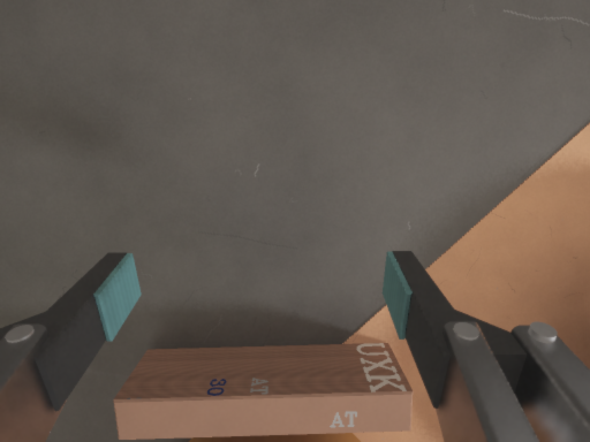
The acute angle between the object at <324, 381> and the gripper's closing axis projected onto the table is 1 deg.
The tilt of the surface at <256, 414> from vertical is 90 deg.
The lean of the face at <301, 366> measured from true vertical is 0 deg.
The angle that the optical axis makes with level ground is 78 deg.
